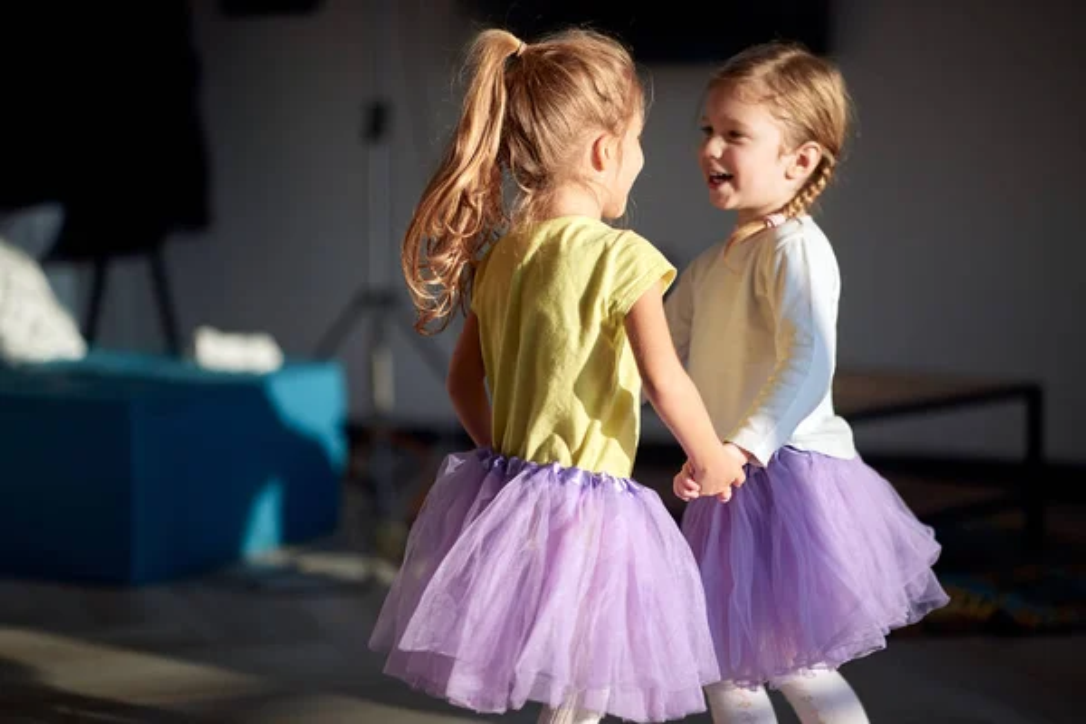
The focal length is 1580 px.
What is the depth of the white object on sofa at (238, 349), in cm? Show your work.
Opposite edges: (193, 345), (284, 357)
Actual span ≈ 23.6 cm
Apparent span = sqrt((284 - 193)^2 + (357 - 345)^2) = 92 px
Depth = focal length * actual span / apparent span = 1580 * 23.6 / 92 = 405.3 cm
